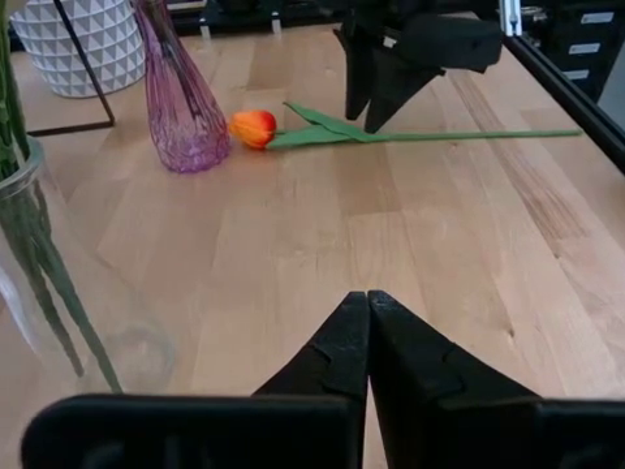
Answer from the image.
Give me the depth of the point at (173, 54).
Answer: Seen from the camera, the point at (173, 54) lies at a depth of 33.8 cm.
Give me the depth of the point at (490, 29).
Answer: Seen from the camera, the point at (490, 29) lies at a depth of 28.9 cm.
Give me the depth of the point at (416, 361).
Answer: Seen from the camera, the point at (416, 361) lies at a depth of 6.7 cm.
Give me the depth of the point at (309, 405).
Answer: Seen from the camera, the point at (309, 405) lies at a depth of 3.5 cm.
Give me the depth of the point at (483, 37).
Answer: Seen from the camera, the point at (483, 37) lies at a depth of 28.8 cm.
